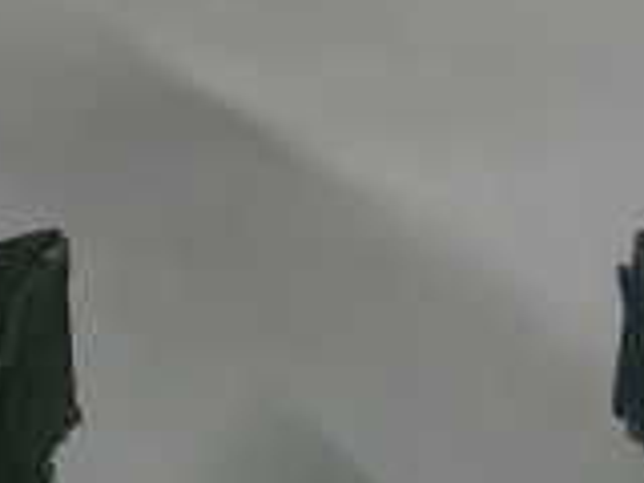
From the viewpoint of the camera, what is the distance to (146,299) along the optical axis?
0.524 feet

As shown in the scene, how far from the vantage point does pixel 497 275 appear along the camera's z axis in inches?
6.79

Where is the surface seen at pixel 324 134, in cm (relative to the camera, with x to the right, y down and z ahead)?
(0.0, -2.4, 19.7)

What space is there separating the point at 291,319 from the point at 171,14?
105 mm

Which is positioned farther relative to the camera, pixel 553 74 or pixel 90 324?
pixel 553 74

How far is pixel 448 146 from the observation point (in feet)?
0.651

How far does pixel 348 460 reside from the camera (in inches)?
5.55

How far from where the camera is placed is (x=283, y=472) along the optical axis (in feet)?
0.454

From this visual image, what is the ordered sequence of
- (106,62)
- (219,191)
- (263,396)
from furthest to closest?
(106,62) → (219,191) → (263,396)

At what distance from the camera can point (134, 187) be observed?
179 millimetres

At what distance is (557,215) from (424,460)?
6.8 cm

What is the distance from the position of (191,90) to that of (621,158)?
0.100 meters

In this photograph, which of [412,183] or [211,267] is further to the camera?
[412,183]

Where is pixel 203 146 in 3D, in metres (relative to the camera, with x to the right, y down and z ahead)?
(-0.026, -0.021, 0.191)

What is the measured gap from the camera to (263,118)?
0.199m

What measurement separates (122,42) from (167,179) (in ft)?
0.172

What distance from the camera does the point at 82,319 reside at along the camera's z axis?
0.508 feet

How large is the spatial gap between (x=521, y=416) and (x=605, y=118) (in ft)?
0.298

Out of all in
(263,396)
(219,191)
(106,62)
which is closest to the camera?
(263,396)

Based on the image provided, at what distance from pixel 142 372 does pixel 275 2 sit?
123mm

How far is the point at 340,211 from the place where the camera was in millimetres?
181

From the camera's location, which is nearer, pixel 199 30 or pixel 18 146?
pixel 18 146

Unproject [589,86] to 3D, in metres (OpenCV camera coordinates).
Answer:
(0.066, -0.038, 0.219)
